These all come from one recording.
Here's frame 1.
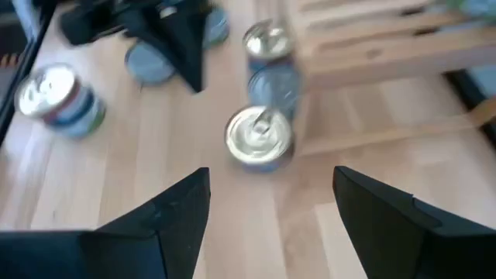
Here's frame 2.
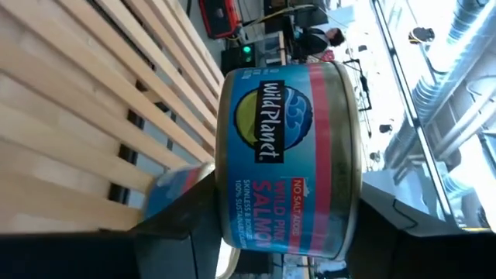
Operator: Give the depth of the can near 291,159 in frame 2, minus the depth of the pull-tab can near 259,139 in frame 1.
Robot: -24.3 centimeters.
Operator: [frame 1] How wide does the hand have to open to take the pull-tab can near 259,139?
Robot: Approx. 8.6 centimeters.
